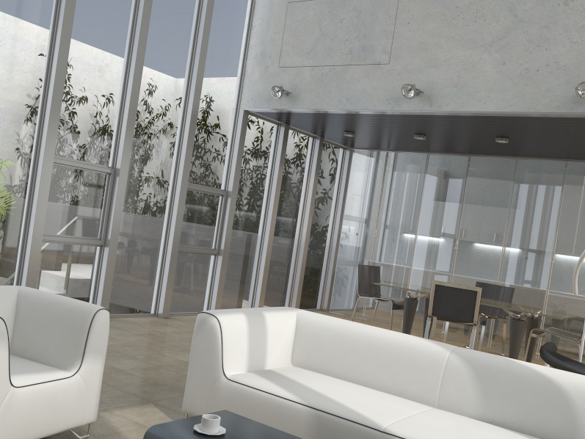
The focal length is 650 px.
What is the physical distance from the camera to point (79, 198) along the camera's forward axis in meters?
6.65

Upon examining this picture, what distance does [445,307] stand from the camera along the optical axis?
7179 mm

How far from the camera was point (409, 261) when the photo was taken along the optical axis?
9882 millimetres

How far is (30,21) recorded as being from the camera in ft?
19.7

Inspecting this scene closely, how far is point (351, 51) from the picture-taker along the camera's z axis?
7.55 metres

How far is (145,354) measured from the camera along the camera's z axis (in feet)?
18.3

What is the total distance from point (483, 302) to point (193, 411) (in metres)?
4.68

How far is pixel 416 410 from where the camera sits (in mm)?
3469

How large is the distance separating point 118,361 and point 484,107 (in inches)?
167

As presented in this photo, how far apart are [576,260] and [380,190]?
3054 millimetres

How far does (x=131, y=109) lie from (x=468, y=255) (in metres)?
5.15

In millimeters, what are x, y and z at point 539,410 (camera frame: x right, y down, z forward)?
(1269, 981, 3335)

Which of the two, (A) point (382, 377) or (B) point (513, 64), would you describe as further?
(B) point (513, 64)

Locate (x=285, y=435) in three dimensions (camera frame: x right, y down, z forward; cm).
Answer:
(-3, 91, 271)

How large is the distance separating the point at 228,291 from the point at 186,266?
91cm

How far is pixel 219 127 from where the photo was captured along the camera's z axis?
824 centimetres

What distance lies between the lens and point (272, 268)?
31.0 feet

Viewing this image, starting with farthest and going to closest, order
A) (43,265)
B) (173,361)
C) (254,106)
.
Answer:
(254,106) > (43,265) > (173,361)

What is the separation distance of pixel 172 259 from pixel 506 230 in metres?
4.64

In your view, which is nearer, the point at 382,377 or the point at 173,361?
the point at 382,377

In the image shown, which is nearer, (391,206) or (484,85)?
(484,85)

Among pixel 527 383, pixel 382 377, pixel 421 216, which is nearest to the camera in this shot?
pixel 527 383

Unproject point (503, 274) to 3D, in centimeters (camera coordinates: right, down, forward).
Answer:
(293, 76, 906)
